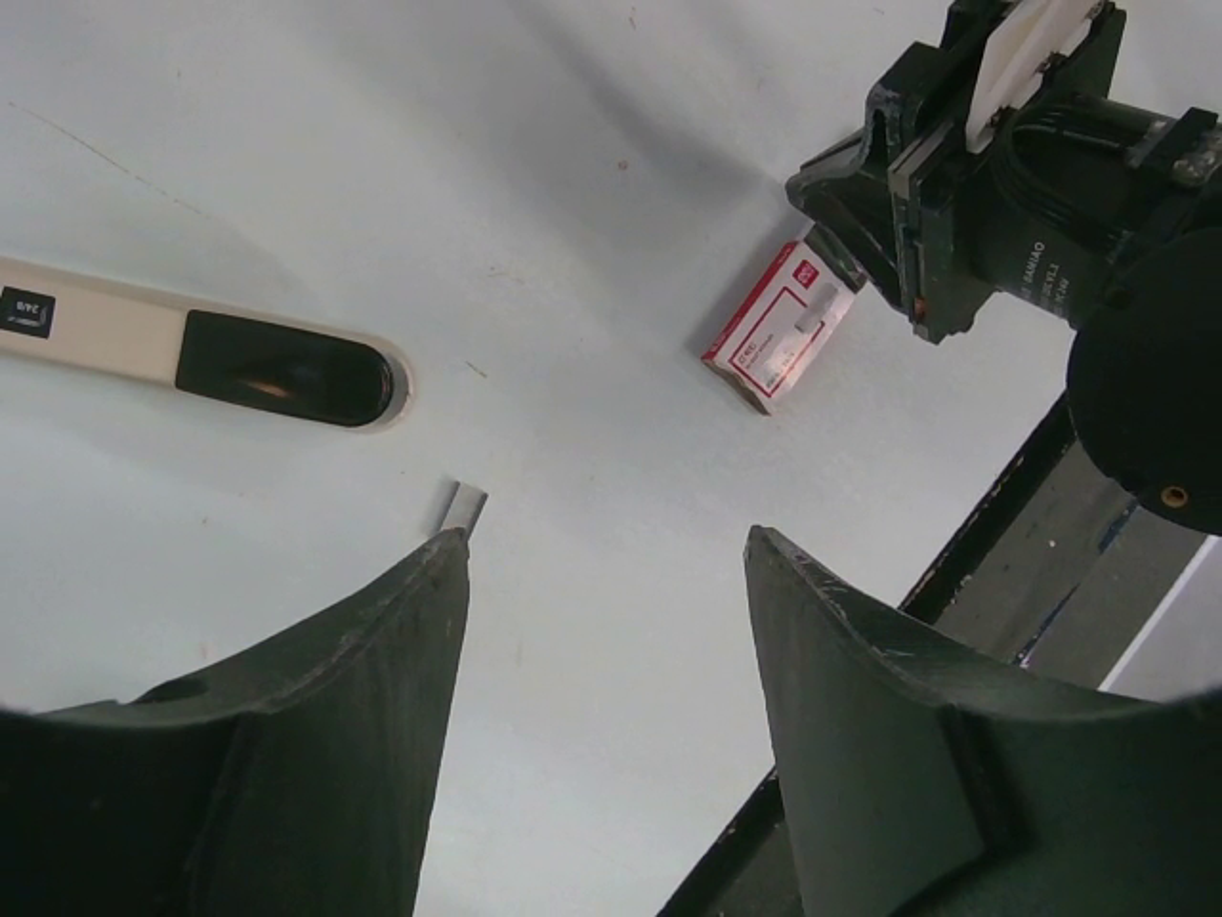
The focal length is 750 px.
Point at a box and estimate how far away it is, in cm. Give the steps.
Position in the image: (799, 300)
Opposite edges: (736, 389), (826, 265)
Apparent size = sqrt((826 - 736)^2 + (389 - 265)^2) = 153 px
Real size ≈ 6.7 cm
Distance from the camera = focal length * real size / apparent size = 750 * 6.7 / 153 = 32.8 cm
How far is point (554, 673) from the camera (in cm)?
32.0
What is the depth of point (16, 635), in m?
0.258
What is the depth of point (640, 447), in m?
0.320
